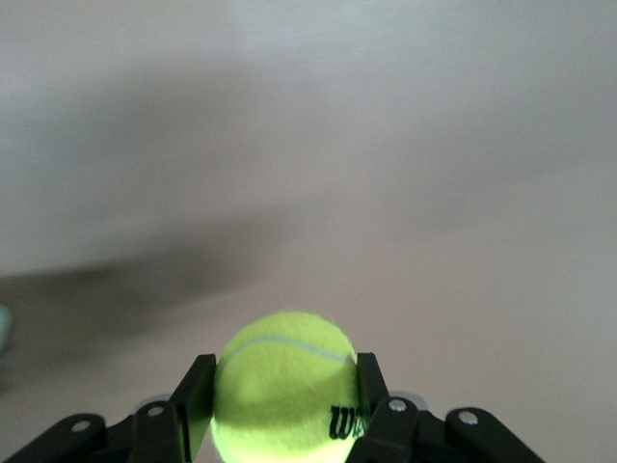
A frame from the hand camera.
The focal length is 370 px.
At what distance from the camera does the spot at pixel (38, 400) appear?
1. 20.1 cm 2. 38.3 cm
2

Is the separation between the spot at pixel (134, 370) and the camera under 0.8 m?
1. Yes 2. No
1

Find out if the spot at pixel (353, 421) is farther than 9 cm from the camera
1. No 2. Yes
2

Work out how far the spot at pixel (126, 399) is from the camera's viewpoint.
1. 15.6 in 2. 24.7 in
1

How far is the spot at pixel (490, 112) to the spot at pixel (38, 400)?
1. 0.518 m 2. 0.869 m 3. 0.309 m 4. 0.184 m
1

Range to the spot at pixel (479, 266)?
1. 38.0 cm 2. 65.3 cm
1

